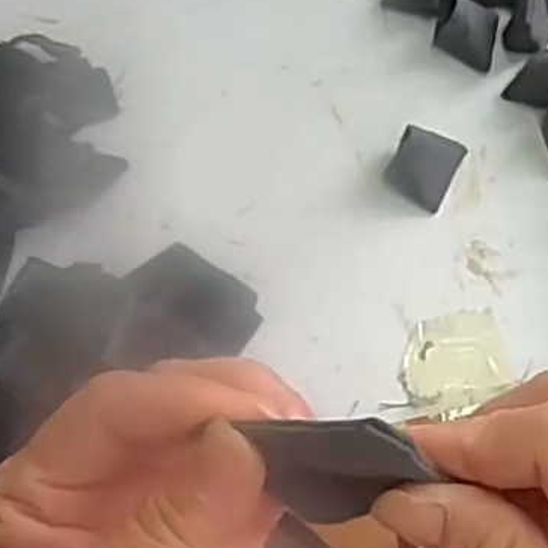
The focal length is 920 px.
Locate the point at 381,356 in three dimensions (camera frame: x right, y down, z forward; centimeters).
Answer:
(5.4, 4.1, 45.8)

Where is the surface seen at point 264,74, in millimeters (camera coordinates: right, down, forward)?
(-5, -118, 554)

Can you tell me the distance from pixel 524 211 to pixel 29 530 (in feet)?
1.168

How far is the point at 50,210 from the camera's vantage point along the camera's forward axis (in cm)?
50.8

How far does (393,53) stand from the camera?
21.79 inches

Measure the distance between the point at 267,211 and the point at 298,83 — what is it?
0.091 m

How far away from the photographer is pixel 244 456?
7.40 inches

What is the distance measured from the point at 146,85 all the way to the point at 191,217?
9.7cm

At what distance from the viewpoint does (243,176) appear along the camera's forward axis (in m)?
0.520

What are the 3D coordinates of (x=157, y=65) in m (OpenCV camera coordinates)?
(-0.067, -0.123, 0.561)

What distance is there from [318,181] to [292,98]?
60 mm

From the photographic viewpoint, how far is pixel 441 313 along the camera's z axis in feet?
1.535

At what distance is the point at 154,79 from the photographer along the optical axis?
0.556 m

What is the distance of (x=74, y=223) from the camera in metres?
0.507

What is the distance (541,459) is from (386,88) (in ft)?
1.297

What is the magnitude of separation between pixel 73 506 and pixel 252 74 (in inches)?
15.31

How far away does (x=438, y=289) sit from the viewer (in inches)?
18.69

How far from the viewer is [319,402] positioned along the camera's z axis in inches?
17.60
